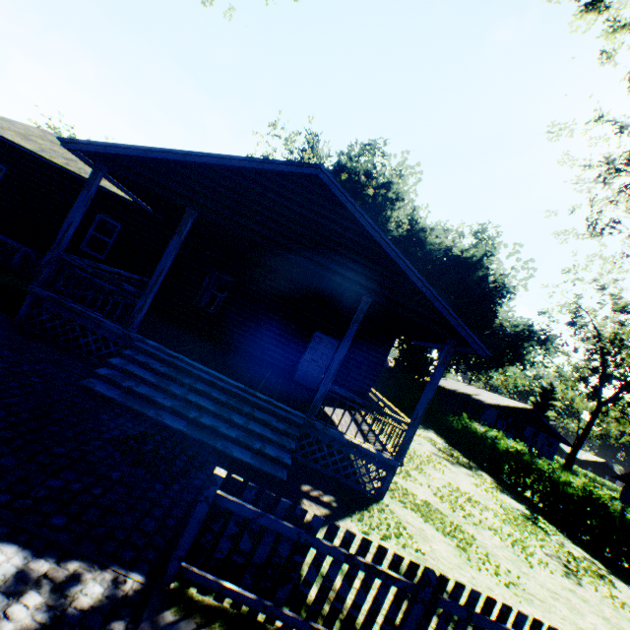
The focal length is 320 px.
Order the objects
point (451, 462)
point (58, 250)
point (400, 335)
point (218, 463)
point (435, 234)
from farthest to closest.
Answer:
point (435, 234) > point (451, 462) > point (400, 335) > point (58, 250) > point (218, 463)

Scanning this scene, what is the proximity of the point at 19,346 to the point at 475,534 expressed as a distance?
1235 cm

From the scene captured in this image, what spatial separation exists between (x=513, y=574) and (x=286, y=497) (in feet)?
19.9

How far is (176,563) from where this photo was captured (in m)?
3.20

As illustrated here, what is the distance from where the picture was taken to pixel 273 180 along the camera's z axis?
26.5ft

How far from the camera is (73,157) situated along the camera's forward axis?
45.2ft

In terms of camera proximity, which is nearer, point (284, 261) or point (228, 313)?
point (284, 261)

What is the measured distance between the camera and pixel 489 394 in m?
44.8

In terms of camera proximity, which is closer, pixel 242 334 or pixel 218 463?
pixel 218 463

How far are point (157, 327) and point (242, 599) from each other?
8.53 metres

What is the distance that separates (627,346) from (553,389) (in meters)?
34.0

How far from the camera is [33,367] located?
620cm

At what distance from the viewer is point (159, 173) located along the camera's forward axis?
26.0ft

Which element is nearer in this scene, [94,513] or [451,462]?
[94,513]

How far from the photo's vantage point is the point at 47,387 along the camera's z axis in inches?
227

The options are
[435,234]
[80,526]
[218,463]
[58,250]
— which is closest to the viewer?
[80,526]

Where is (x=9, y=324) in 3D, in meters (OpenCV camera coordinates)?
(-7.35, 0.22, 7.57)

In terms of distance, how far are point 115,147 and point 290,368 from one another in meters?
9.02

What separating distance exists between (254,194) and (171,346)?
4676 millimetres

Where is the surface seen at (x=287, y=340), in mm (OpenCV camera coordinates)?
(-1110, 1029, 12914)

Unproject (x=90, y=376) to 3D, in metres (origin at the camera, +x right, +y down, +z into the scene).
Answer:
(-4.97, 1.36, 6.96)

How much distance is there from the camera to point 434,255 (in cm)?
3925

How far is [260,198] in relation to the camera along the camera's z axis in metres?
8.04
